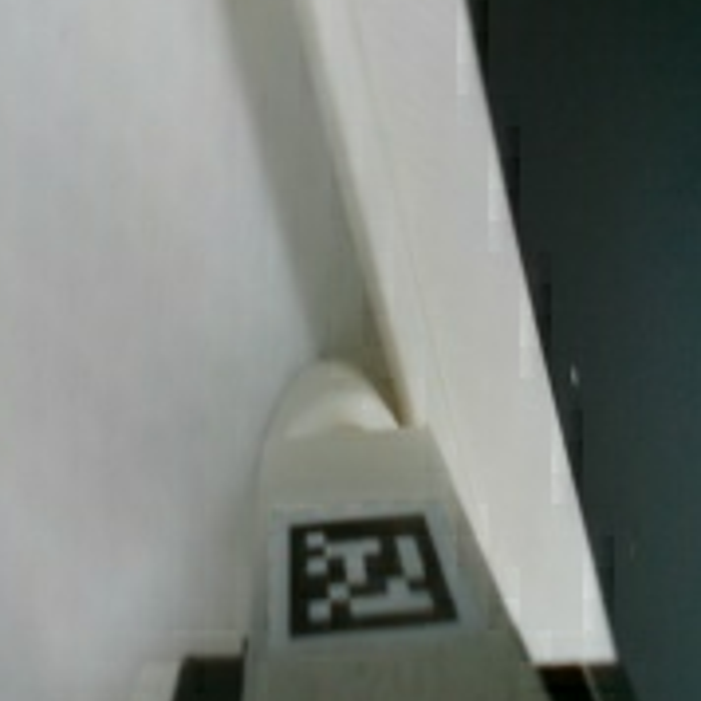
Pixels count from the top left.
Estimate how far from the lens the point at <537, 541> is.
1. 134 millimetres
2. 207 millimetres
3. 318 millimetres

1.

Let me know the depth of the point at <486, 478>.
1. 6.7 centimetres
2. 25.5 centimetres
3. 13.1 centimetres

3.

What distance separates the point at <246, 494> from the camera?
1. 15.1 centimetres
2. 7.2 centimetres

1.

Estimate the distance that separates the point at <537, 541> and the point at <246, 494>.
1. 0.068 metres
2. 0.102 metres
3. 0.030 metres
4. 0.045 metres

1.

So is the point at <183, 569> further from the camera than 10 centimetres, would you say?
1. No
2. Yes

2.

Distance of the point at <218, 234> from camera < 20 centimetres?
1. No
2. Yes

2.

